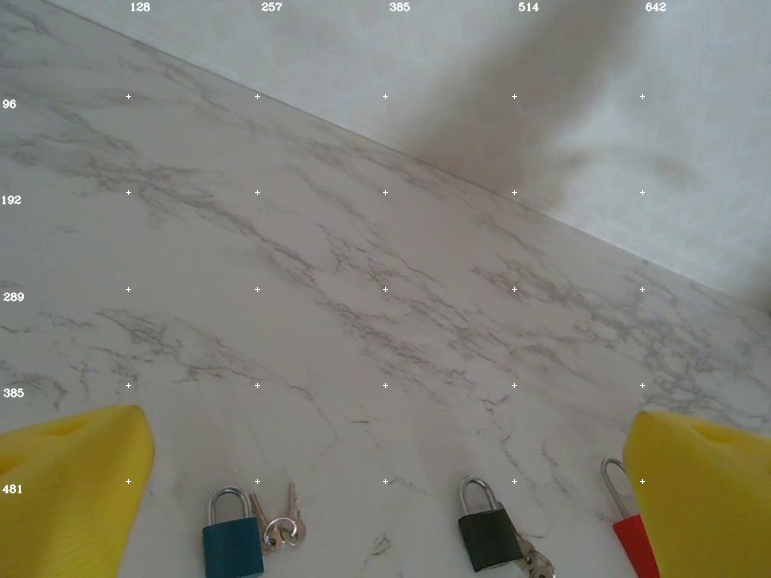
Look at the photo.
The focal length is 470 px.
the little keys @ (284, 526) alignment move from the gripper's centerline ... Left: 2.0 inches, down: 5.8 inches
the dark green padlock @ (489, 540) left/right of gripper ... Right
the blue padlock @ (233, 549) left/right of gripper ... Left
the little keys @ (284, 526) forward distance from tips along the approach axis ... 3.0 inches
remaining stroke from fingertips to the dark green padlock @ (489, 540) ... 3.6 inches
